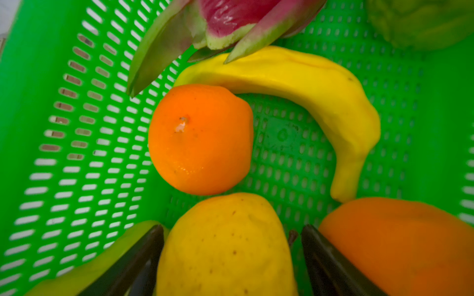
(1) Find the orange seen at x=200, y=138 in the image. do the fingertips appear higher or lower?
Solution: lower
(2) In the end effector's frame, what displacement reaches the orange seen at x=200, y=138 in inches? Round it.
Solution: left by 1 inch; up by 2 inches; forward by 1 inch
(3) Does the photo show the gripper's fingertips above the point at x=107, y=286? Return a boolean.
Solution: true
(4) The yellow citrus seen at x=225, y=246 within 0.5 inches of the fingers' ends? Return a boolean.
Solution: false
